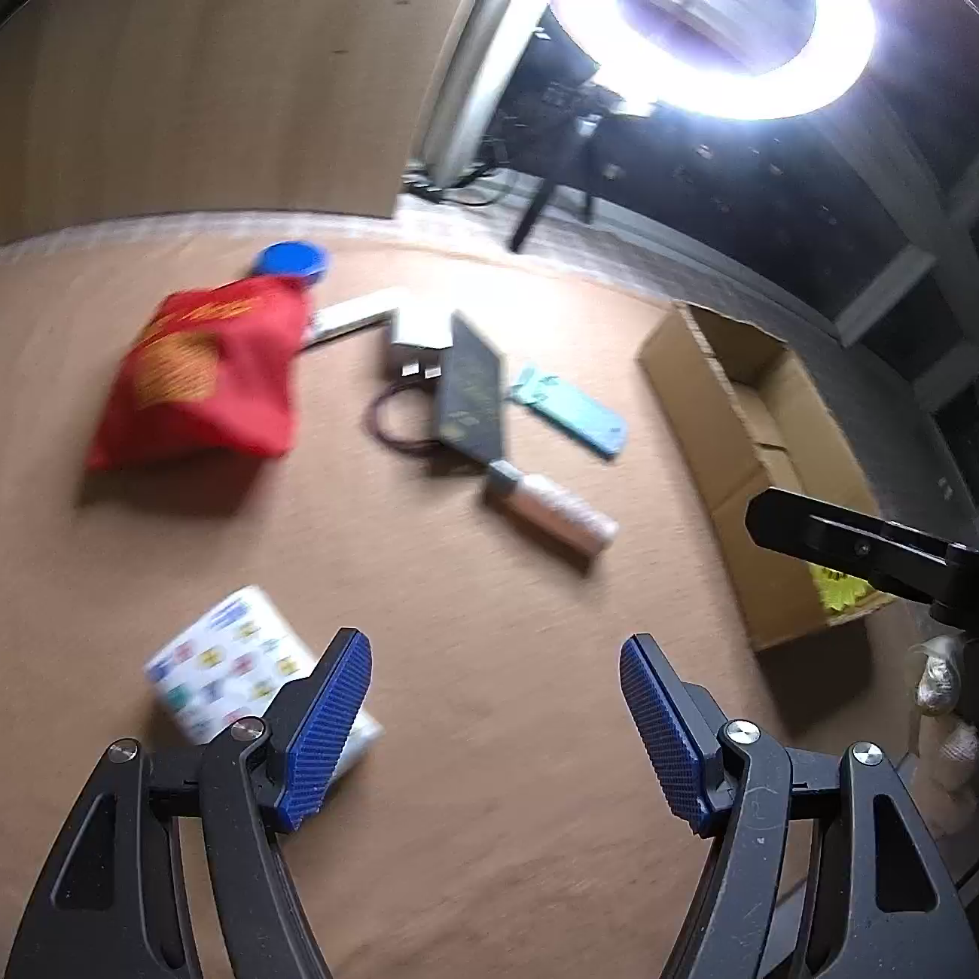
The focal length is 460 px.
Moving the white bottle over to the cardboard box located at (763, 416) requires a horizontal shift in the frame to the right.
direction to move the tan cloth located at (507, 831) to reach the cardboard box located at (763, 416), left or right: right
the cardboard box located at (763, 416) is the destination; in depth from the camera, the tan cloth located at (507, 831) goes farther
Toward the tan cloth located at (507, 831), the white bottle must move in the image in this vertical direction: down.
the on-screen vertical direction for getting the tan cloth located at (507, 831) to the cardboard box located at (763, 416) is up
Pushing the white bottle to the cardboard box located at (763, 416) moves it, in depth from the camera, farther
